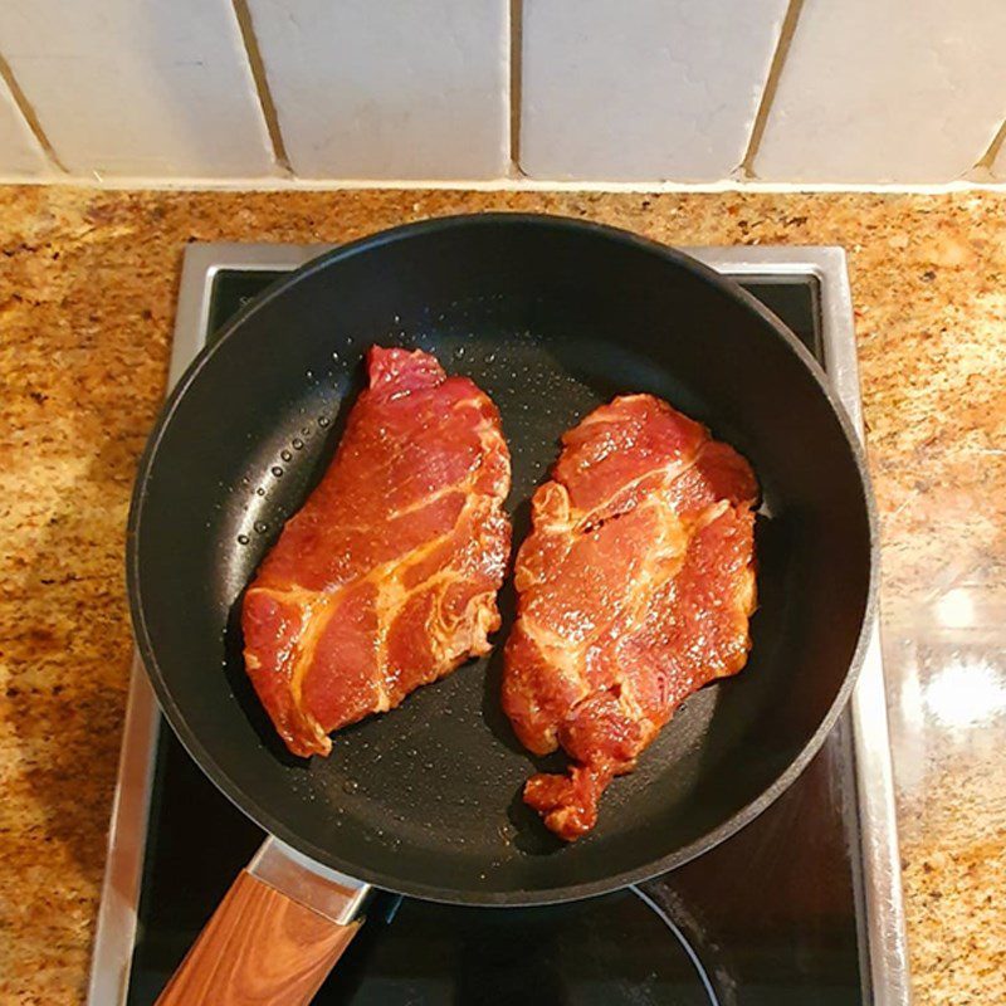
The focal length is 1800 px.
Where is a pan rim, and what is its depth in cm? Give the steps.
Position in the image: (443, 892)
Edges: (156, 685), (860, 454)
Apparent size = sqrt((860 - 156)^2 + (685 - 454)^2) = 741 px
Real size ≈ 27.0 cm
Distance from the camera = focal length * real size / apparent size = 1800 * 27.0 / 741 = 65.6 cm
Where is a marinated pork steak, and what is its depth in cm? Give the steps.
Position in the image: (624, 595)
Edges: (556, 833), (680, 414)
Apparent size = sqrt((680 - 556)^2 + (833 - 414)^2) = 437 px
Real size ≈ 17.5 cm
Distance from the camera = focal length * real size / apparent size = 1800 * 17.5 / 437 = 72.1 cm
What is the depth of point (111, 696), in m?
0.721
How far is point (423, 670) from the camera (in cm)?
71.4
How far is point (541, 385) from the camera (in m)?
0.773
